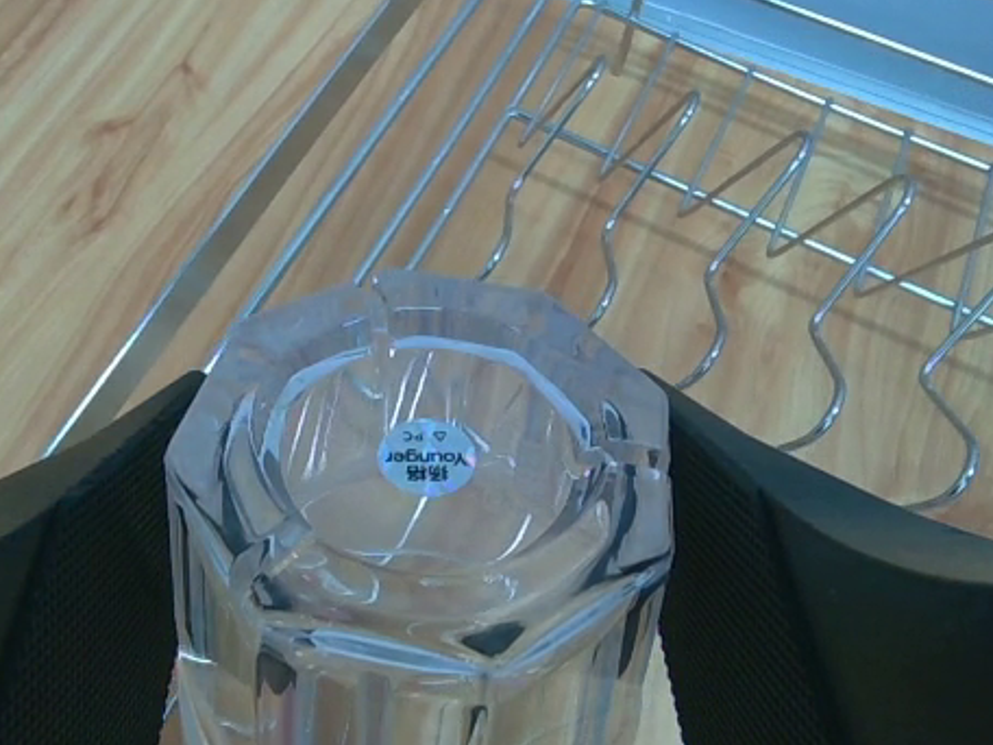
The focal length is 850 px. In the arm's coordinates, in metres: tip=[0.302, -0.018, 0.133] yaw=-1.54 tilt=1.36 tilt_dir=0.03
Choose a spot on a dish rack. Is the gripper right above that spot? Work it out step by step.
Dish rack: pixel (586, 88)
Going straight down, the gripper lands at: (424, 407)
Error right in the picture ≈ 0.060 m
Error up in the picture ≈ 0.177 m
Picture right, in the arm's axes = (cos(yaw), sin(yaw)) = (cos(-1.54), sin(-1.54)) = (0.031, -1.000)
Picture up, in the arm's axes = (-sin(yaw), cos(yaw)) = (1.000, 0.031)
Move = error right × picture right + error up × picture up = 0.060 × (0.031, -1.000) + 0.177 × (1.000, 0.031) = (0.179, -0.055) m
New position = tip + move = (0.302, -0.018) + (0.179, -0.055) = (0.481, -0.073) m
Length of the move = √(0.179² + (-0.055)²) = 0.187 m
Lined up (within 0.02 m)? 0.187 ≥ 0.02, so no
